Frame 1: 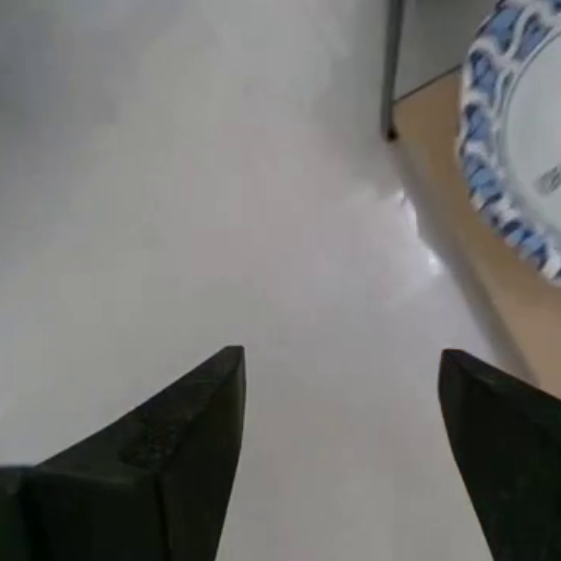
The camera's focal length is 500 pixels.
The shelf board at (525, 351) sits 0.314 m from the camera.
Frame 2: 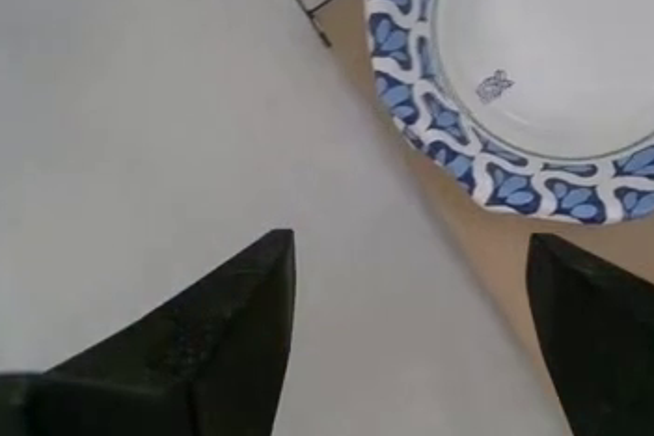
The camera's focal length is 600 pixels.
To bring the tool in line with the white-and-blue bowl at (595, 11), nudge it right.
